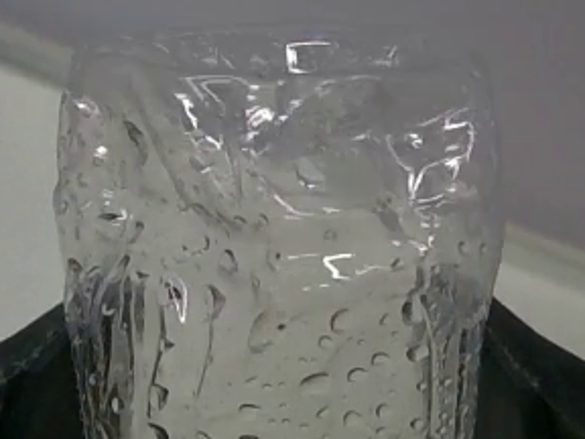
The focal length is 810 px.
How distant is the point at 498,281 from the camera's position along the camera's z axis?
0.60 metres

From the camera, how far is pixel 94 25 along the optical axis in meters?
0.67

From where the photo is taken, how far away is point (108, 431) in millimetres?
123

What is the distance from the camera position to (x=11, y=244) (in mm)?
575

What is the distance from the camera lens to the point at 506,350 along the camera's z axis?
0.10 metres

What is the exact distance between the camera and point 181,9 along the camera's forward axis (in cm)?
60.6

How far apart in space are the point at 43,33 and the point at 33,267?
224 millimetres

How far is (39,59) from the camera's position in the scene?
2.170 ft

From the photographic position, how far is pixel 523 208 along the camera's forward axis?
2.048ft

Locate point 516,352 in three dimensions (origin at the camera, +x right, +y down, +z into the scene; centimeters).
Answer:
(2.8, 1.6, 10.0)

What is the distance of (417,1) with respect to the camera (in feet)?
1.65

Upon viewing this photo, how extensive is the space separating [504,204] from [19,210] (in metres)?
0.36

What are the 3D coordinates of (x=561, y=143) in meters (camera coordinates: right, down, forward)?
(0.187, -0.053, 0.553)

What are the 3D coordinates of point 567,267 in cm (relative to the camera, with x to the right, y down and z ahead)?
(21.1, 3.6, 61.1)
